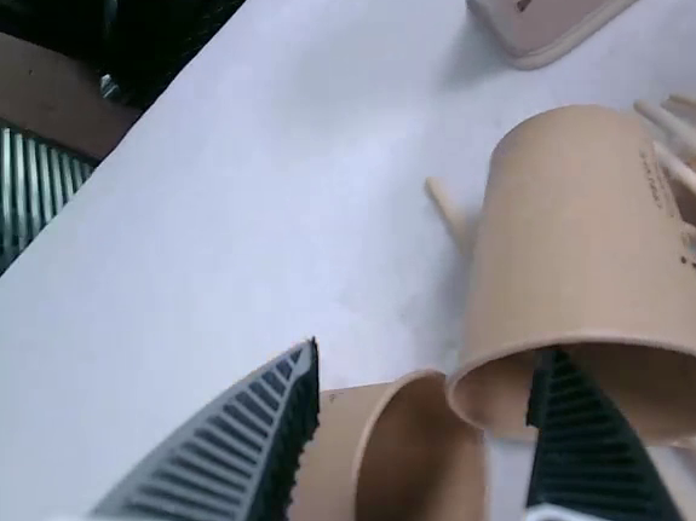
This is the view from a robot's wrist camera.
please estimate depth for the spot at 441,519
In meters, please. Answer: Depth: 0.182 m.
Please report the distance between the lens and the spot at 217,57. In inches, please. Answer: I'd estimate 14.3 in.
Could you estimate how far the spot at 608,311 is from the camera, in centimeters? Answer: It's 11.6 cm away.
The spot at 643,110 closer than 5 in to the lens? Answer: no
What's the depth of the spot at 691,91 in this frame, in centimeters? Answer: About 18.0 cm.
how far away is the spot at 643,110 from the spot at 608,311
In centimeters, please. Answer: Best guess: 10.3 cm.
